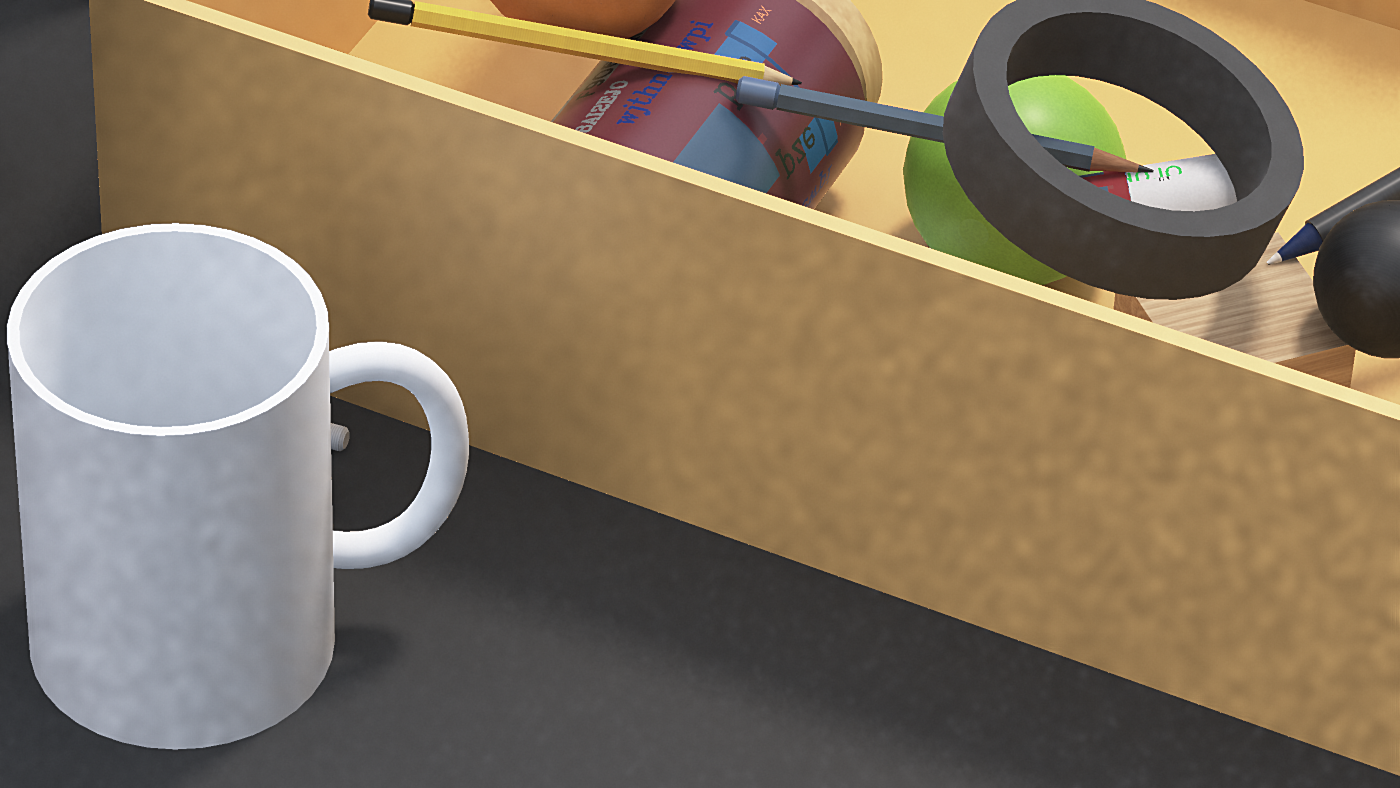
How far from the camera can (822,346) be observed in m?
1.43

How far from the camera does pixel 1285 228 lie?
159.2 centimetres

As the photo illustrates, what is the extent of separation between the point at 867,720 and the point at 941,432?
7.9 cm

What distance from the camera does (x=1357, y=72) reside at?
164.8cm

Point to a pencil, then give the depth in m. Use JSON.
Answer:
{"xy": [570, 41], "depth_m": 1.505}

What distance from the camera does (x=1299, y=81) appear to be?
164.4cm

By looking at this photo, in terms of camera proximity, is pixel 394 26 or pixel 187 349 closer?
pixel 187 349

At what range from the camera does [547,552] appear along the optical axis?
148.6cm

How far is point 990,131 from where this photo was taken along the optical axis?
4.721 feet

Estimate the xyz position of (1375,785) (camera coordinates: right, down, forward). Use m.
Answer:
(0.177, 0.103, 1.430)

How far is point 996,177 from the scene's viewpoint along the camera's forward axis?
1.44 m

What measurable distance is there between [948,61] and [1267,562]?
288 mm

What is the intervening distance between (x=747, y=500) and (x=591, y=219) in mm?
94

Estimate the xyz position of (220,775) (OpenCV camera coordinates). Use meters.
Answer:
(-0.125, 0.099, 1.419)

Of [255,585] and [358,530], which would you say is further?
[358,530]

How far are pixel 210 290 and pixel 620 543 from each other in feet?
0.47

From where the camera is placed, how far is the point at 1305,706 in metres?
1.43

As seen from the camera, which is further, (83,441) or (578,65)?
(578,65)
